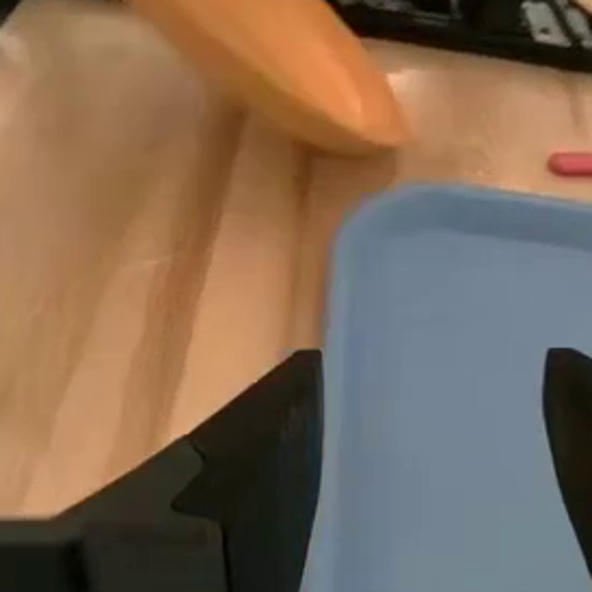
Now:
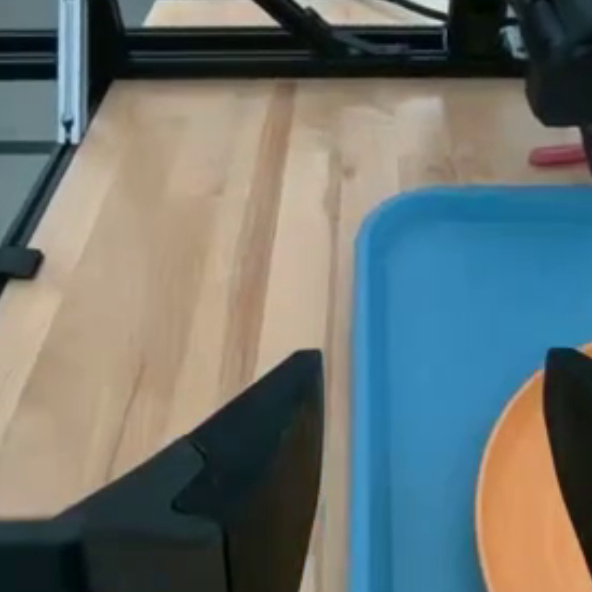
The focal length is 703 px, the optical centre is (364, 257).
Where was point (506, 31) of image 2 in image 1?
[527, 7]
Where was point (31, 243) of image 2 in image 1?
out of view
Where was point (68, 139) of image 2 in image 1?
out of view
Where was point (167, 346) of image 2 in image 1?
[50, 356]
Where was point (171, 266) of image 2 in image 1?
[74, 241]
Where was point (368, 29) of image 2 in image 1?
out of view
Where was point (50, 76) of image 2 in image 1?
out of view
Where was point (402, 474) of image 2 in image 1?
out of view
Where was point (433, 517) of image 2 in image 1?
out of view
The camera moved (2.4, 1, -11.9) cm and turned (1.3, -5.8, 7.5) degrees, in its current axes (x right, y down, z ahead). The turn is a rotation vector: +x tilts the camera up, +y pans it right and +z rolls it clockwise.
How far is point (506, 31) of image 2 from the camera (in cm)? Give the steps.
Match in image 1: (527, 7)
Lens distortion: small
With the camera's turn undone = (527, 7) rotated by (-1.3, 5.8, -7.5) degrees = (568, -6)
Shift in x = 568 - 506 = 62 px
Pixels from centre = 568 - 364 = 204 px
Depth = (focal length * move right - pixels from centre * move ahead) / shift = (703 * 2.4 - 204 * (-11.9)) / 62 = (1687.2 - (-2427.6)) / 62 = 4114.8 / 62 = 66.4 cm
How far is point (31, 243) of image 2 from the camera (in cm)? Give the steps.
Match in image 1: out of view, so can't triangulate
Estimated depth ~ 49.9 cm
